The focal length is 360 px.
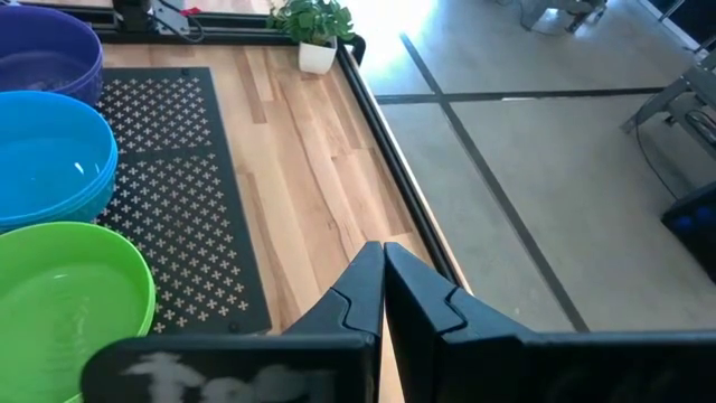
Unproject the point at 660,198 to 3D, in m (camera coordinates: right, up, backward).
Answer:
(1.930, 0.010, -2.300)

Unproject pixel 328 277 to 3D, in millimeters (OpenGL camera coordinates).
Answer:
(-40, -106, -505)

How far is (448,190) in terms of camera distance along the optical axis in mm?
1833

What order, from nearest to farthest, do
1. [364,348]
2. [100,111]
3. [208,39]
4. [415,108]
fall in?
1. [364,348]
2. [100,111]
3. [208,39]
4. [415,108]

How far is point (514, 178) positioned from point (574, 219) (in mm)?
389

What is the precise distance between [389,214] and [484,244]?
49.38 inches

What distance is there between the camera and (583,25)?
3475 millimetres

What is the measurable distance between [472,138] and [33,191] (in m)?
2.072

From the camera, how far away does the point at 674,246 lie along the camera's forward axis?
2.084 m

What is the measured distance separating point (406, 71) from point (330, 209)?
1.954 meters

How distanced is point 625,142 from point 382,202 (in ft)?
8.904

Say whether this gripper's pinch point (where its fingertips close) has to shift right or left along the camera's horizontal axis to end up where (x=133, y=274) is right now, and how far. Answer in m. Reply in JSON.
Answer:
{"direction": "left", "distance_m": 0.171}

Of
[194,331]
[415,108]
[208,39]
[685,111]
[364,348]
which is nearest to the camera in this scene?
[364,348]

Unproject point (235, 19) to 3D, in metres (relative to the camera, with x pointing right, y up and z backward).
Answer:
(-0.239, 0.354, -0.713)

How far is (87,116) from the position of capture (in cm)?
30.2

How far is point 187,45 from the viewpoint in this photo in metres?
0.665

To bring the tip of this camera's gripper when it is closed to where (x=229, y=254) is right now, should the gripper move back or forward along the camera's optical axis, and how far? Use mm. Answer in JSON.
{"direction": "forward", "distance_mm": 220}

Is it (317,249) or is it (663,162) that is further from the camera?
(663,162)

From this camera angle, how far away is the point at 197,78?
42.6 centimetres

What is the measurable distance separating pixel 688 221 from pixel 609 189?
1.389 feet

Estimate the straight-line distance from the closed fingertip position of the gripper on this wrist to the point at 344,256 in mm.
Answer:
424

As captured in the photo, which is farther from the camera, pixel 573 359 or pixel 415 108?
pixel 415 108

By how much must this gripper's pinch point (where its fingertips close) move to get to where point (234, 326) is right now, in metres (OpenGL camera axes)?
(-0.111, -0.084, -0.188)

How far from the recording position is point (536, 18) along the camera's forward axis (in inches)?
121.23

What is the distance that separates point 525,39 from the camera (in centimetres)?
297.8

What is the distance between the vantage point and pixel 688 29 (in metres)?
3.831

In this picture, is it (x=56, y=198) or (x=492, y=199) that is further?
(x=492, y=199)
